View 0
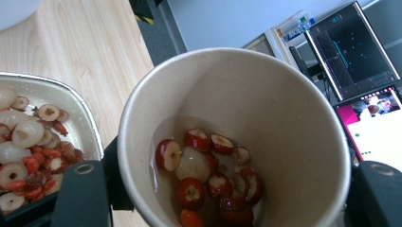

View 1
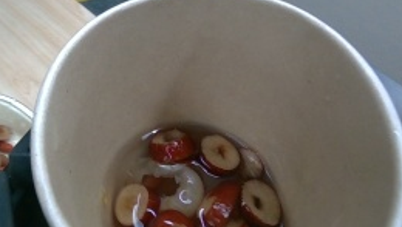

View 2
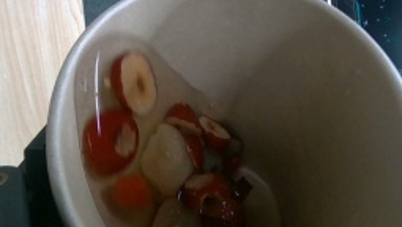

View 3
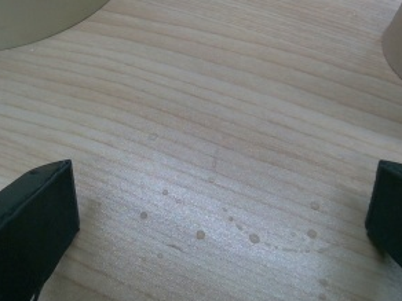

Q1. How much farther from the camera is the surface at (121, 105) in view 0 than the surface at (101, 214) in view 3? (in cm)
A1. 30.2 cm.

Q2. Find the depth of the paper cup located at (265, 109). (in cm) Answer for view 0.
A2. 10.5 cm.

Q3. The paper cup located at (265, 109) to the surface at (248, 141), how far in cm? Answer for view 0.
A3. 3.3 cm.

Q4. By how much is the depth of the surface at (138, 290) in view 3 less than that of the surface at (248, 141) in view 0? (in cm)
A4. 4.2 cm.

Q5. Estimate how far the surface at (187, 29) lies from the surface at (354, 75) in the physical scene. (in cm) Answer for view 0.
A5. 128.4 cm.

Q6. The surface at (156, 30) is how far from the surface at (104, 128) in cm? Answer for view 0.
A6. 145.5 cm.

